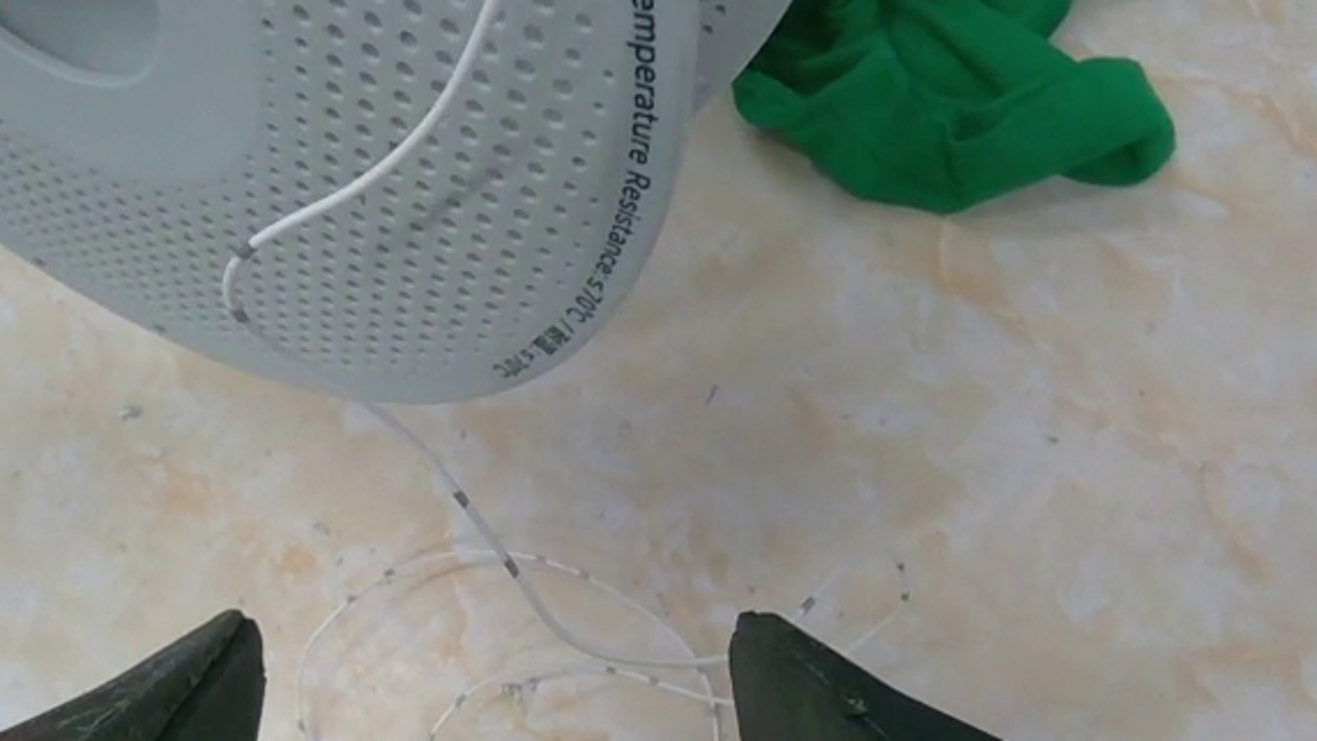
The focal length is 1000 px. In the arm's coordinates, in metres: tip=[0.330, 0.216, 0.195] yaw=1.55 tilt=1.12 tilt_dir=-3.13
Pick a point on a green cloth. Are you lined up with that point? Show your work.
Green cloth: pixel (910, 81)
Spot straight below the gripper: (550, 703)
Error right in the image: about 0.122 m
Error up in the image: about 0.200 m
Image right, in the arm's axes = (cos(yaw), sin(yaw)) = (cos(1.55), sin(1.55)) = (0.021, 1.000)
Image up, in the arm's axes = (-sin(yaw), cos(yaw)) = (-1.000, 0.021)
Move = error right * image right + error up * image up = 0.122 * (0.021, 1.000) + 0.200 * (-1.000, 0.021) = (-0.197, 0.126) m
New position = tip + move = (0.330, 0.216) + (-0.197, 0.126) = (0.133, 0.342) m
Distance to move = sqrt((-0.197)^2 + 0.126^2) = 0.234 m
Lined up (within 0.02 m)? 0.234 >= 0.02, so no
